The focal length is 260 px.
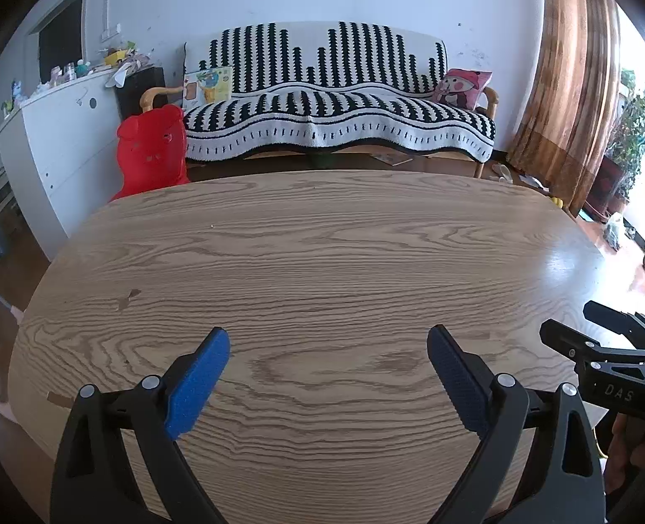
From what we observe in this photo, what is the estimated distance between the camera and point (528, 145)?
1.48m

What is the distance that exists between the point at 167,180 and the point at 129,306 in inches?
29.62

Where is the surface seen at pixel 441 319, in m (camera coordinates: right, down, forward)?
(0.123, 0.061, 0.242)

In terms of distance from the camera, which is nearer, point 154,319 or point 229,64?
point 154,319

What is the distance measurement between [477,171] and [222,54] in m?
1.57

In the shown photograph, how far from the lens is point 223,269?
0.29 metres

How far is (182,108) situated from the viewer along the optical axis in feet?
3.50

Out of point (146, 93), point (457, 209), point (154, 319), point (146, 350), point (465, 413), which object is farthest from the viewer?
point (146, 93)

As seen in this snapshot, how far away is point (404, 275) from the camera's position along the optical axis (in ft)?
0.94

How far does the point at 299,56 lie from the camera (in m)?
1.08

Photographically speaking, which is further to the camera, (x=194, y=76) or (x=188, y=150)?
(x=194, y=76)

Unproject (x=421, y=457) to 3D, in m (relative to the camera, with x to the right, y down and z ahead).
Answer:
(0.078, 0.156, 0.149)

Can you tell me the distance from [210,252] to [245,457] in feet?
0.81

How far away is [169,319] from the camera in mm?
239

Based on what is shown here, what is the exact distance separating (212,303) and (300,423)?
15.4 cm

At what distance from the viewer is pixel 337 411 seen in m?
0.18

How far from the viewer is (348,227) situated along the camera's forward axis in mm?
347

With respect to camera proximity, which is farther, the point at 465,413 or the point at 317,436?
the point at 317,436

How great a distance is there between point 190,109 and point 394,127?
0.90 meters

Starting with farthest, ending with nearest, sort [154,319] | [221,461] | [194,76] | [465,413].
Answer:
[194,76] → [154,319] → [221,461] → [465,413]

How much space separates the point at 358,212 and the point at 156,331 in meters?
0.31

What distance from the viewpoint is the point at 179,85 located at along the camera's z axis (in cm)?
116.7

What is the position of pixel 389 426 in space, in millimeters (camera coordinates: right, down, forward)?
(53, 133, 171)
